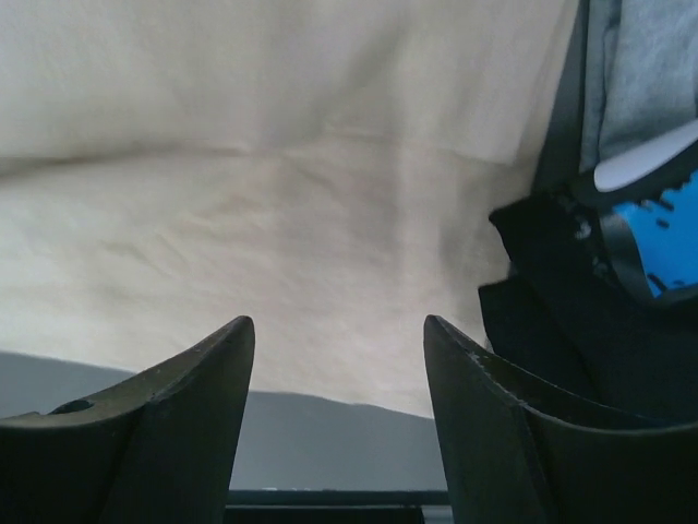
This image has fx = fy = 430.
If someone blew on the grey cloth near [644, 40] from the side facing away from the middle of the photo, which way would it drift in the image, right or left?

Left.

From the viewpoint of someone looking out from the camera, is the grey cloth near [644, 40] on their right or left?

Right.

